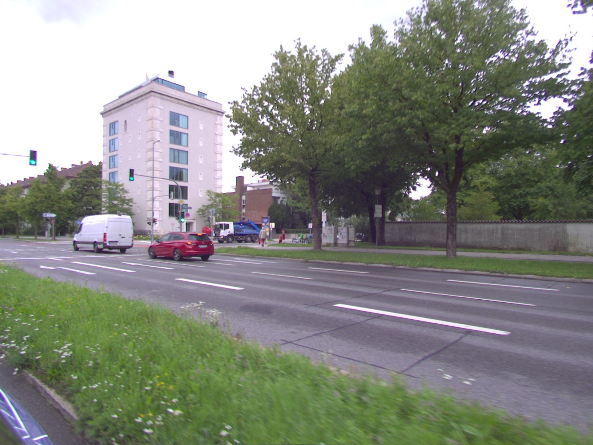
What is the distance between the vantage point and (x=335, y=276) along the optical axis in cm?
1281

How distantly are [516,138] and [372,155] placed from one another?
7.16 meters

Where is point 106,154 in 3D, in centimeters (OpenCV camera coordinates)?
(-3368, -1185, 6638)

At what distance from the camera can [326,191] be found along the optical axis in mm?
32786

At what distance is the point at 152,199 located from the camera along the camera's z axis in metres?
47.0

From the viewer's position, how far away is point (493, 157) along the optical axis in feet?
62.9

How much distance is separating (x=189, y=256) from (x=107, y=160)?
188ft

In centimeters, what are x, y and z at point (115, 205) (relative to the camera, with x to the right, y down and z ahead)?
(-3094, -285, 6380)

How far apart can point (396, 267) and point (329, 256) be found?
4804mm

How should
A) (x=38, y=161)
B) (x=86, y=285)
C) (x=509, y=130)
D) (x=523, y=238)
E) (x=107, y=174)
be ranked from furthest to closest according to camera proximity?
(x=107, y=174), (x=523, y=238), (x=38, y=161), (x=509, y=130), (x=86, y=285)

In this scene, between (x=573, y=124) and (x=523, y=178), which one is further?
(x=523, y=178)

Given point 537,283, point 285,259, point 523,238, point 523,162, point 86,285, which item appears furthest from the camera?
point 523,162

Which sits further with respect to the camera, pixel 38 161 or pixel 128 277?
pixel 38 161

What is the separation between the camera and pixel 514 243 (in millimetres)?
25058

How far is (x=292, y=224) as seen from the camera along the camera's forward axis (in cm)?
7737

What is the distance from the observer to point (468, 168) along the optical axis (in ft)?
55.3

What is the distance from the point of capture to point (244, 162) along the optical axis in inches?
811

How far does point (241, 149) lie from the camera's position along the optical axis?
22.9 meters

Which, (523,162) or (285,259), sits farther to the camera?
(523,162)

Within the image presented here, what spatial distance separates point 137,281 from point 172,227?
49954 mm

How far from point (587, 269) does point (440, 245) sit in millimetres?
15099

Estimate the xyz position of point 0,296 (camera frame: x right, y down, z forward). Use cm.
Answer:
(-517, 126, 658)

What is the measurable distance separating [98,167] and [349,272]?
2974 inches
